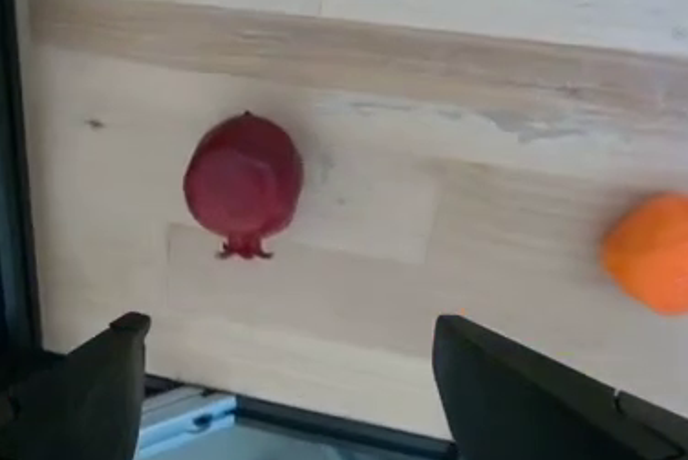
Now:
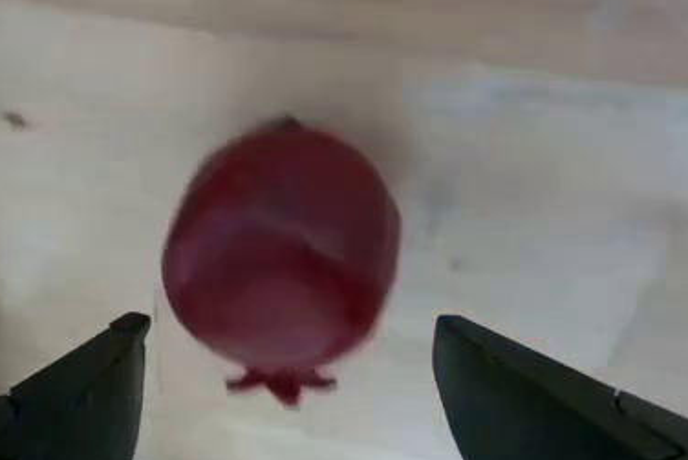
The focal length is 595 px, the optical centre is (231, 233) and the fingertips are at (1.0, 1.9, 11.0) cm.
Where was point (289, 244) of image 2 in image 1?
[248, 164]
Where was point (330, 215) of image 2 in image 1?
[268, 153]
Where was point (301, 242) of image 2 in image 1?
[254, 164]
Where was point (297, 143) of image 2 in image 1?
[251, 121]
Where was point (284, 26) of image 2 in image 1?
[244, 69]
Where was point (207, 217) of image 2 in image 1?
[208, 154]
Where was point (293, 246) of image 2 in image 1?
[250, 165]
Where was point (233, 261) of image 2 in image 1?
[220, 174]
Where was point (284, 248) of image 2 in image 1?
[246, 166]
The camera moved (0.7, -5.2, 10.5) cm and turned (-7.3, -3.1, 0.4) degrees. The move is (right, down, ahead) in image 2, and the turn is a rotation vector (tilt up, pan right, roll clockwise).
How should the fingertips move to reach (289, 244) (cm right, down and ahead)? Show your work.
Match in image 1: (248, 164)
Lens distortion: small
Without the rotation = (248, 164) rotated by (7.3, 3.1, -0.4) degrees = (280, 85)
Shift in y = 85 − 244 = -159 px
Pixels from centre = 85 − 233 = -148 px
Depth = (focal length × move down − pixels from centre × move ahead) / shift = (595 × (-5.2) − (-148) × 10.5) / (-159) = (-3094 − (-1554)) / (-159) = -1540 / (-159) = 9.7 cm
Right of the camera = (x − centre x) × depth / focal length = (289 − 231) × 9.7 / 595 = 0.9 cm
Down from the camera = (y − centre y) × depth / focal length = (244 − 233) × 9.7 / 595 = 0.2 cm
From the fingertips = (right, down, depth) − fingertips = (0.9, 0.2, 9.7) − (1.0, 1.9, 11.0) = (-0.1, -1.7, -1.3) cm
Between the fingers? no
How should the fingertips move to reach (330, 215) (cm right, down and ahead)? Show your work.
Match in image 1: (268, 153)
Lens distortion: small
Without the rotation = (268, 153) rotated by (7.3, 3.1, -0.4) degrees = (301, 73)
Shift in y = 73 − 215 = -142 px
Pixels from centre = 73 − 233 = -160 px
Depth = (focal length × move down − pixels from centre × move ahead) / shift = (595 × (-5.2) − (-160) × 10.5) / (-142) = (-3094 − (-1680)) / (-142) = -1414 / (-142) = 10.0 cm
Right of the camera = (x − centre x) × depth / focal length = (330 − 231) × 10.0 / 595 = 1.7 cm
Down from the camera = (y − centre y) × depth / focal length = (215 − 233) × 10.0 / 595 = -0.3 cm
From the fingertips = (right, down, depth) − fingertips = (1.7, -0.3, 10.0) − (1.0, 1.9, 11.0) = (0.7, -2.2, -1.0) cm
Between the fingers? no
